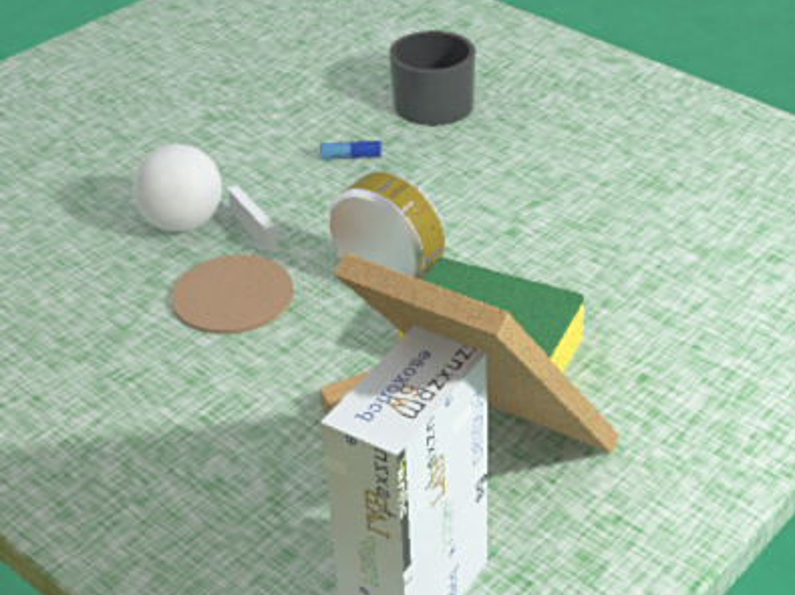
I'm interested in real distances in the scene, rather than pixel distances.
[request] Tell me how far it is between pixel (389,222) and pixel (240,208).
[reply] 161 millimetres
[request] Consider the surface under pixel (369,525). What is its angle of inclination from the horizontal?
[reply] 90 degrees
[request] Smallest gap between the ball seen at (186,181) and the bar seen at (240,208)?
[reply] 6 millimetres
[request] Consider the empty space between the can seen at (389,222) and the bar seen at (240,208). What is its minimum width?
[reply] 51 millimetres
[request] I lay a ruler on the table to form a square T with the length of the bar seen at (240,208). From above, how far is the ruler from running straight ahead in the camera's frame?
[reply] 59 degrees
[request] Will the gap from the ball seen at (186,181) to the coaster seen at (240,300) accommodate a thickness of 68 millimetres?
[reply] no
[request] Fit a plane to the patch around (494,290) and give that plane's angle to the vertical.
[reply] 90 degrees
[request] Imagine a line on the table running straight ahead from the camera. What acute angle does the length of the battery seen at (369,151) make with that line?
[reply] 89 degrees
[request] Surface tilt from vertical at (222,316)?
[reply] 90 degrees
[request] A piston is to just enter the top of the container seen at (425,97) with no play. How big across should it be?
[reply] 65 millimetres
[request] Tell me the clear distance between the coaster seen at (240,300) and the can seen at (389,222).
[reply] 39 millimetres
